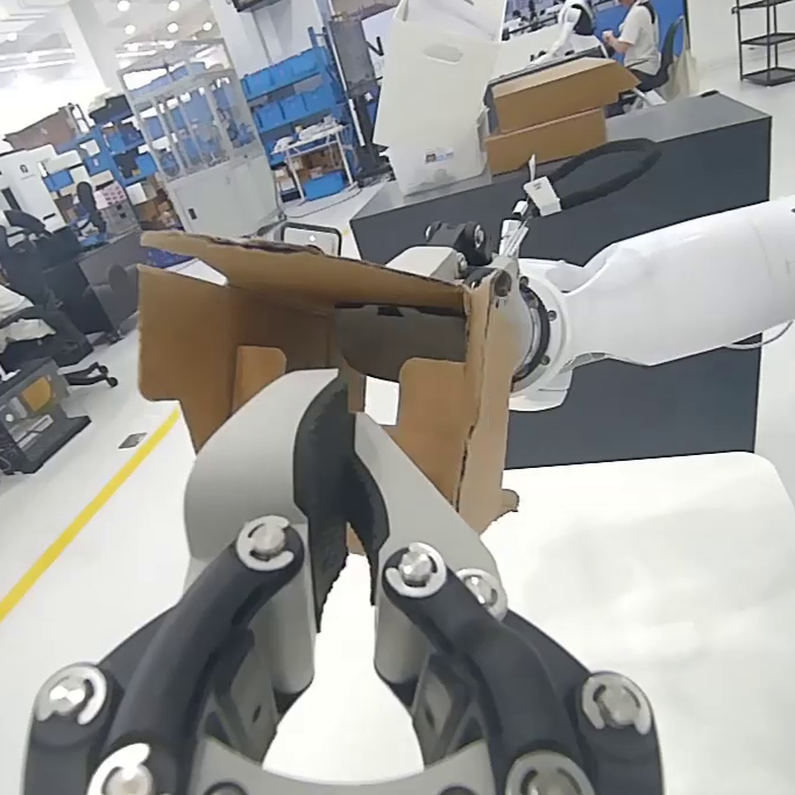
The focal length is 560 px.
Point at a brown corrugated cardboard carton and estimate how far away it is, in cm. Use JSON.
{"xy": [553, 141], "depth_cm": 100.2}
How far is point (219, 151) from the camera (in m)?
5.616
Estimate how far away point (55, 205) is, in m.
4.310
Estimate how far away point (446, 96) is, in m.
1.047
